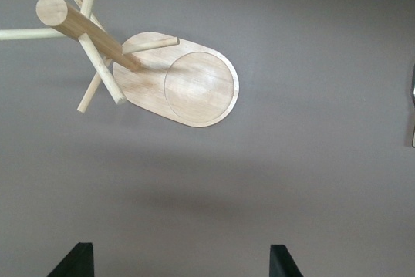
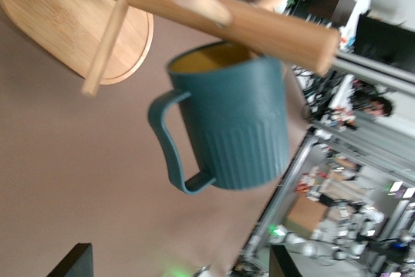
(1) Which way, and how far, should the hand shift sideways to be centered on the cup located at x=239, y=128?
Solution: right 3.5 centimetres
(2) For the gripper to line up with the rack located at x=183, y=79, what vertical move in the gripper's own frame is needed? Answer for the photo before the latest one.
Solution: up 12.8 centimetres
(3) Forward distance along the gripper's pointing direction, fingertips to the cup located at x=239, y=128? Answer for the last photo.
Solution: approximately 3.5 centimetres
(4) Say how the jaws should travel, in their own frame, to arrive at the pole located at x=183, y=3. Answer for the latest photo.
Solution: right 0.1 centimetres, up 13.1 centimetres and forward 0.0 centimetres
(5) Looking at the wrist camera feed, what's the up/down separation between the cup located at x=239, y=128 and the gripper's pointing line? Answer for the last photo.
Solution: up 6.5 centimetres
